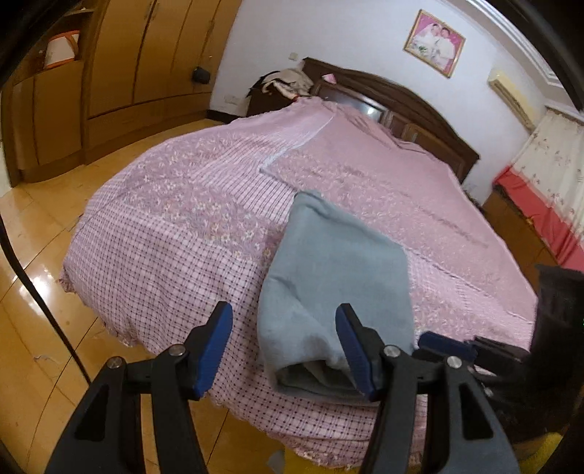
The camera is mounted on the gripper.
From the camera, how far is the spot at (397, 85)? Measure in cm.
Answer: about 148.4 cm
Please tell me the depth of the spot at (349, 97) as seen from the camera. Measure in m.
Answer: about 1.656 m
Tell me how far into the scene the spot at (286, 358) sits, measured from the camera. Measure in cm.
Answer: about 12.1 cm
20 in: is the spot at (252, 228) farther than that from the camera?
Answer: no
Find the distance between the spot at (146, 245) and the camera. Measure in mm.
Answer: about 208 mm
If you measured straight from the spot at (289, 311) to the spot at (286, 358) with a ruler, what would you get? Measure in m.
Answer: about 0.040 m
